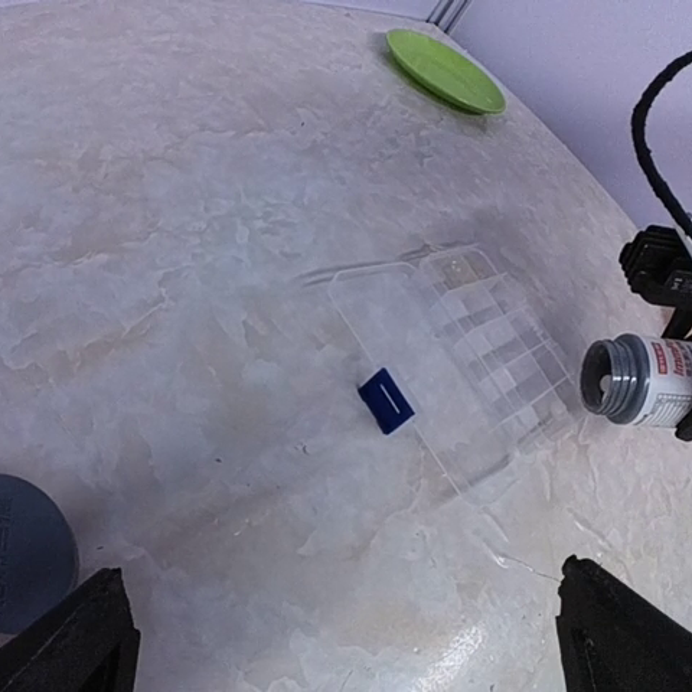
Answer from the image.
Prompt: Which sits closer to the frame's left border: the pill bottle at pixel x=648, y=382 or the grey cap at pixel x=0, y=532?
Response: the grey cap

Prompt: If this image loads line by line from the top down, which of the pill bottle at pixel x=648, y=382 or the grey cap at pixel x=0, y=532 appears on screen first?
Response: the pill bottle

Prompt: Which of the pill bottle at pixel x=648, y=382 or the grey cap at pixel x=0, y=532 leaves more empty space between itself and the top of the image?
Response: the grey cap

Prompt: With x increasing rightward in the image, would sorting the list [the grey cap at pixel x=0, y=532, the pill bottle at pixel x=648, y=382] by descending x leave it unchanged?
Response: no

